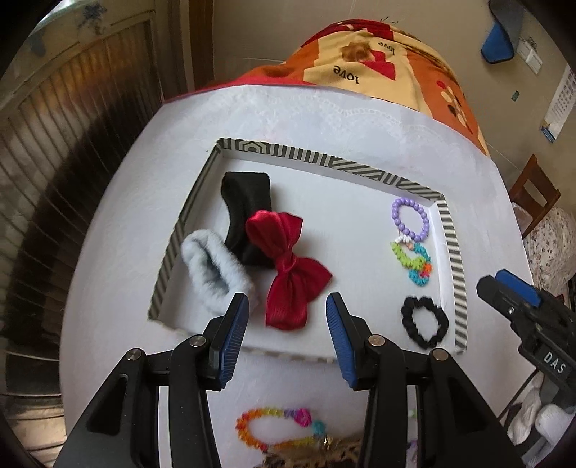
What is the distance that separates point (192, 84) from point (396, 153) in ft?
1.940

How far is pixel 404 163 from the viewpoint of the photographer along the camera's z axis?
301mm

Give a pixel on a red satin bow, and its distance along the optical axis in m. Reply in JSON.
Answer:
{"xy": [288, 266], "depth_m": 0.193}

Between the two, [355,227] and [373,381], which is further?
[355,227]

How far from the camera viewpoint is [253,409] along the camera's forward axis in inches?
6.19

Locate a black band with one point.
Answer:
[248, 212]

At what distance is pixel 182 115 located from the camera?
0.962ft

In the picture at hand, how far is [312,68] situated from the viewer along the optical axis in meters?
0.300

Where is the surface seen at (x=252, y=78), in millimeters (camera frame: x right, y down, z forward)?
(-59, -271, 292)

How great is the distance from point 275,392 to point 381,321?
0.430ft

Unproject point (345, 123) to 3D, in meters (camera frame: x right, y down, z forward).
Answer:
(0.088, -0.182, 0.300)

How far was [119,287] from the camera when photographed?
0.186m

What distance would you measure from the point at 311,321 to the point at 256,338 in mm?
56

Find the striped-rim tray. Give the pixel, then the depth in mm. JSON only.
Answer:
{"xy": [455, 259], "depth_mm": 229}

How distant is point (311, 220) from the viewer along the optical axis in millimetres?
255

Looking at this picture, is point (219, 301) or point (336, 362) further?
point (336, 362)

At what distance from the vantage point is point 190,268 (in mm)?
172

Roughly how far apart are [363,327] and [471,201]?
0.423 meters

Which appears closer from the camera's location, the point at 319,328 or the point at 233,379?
the point at 233,379

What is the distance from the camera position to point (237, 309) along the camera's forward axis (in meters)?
0.101

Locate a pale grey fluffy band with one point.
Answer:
[212,274]
